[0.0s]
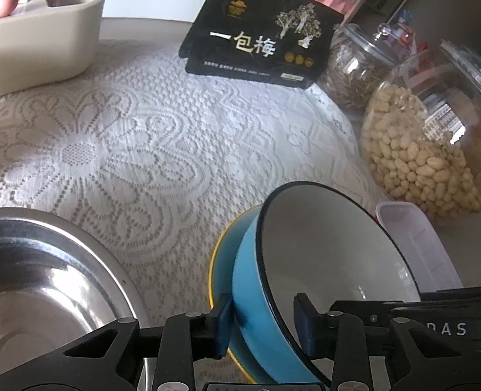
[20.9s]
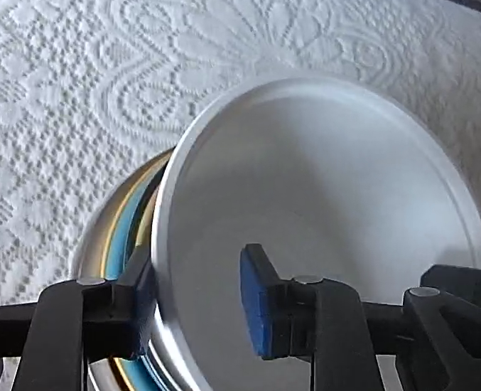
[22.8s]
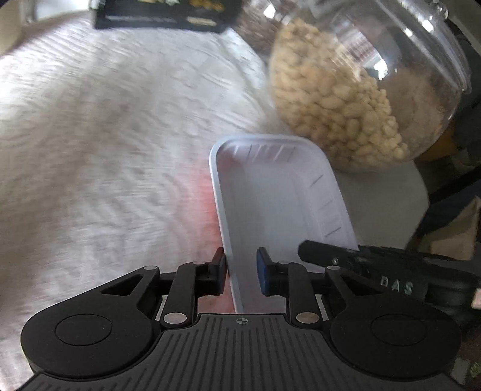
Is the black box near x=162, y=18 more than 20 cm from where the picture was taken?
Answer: Yep
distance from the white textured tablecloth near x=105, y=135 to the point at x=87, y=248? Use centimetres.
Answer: 9.9
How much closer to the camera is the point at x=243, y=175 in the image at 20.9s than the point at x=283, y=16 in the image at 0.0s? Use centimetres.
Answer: 21.4
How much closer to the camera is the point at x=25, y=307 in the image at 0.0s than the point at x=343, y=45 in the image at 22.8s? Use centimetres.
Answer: 3.2
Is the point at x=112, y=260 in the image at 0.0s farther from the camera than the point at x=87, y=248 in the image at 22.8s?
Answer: Yep
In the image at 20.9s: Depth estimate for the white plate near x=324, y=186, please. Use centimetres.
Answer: 20.8
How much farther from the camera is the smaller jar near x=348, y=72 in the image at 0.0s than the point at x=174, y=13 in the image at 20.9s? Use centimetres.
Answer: 12.7
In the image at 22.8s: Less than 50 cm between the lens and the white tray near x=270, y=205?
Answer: Yep
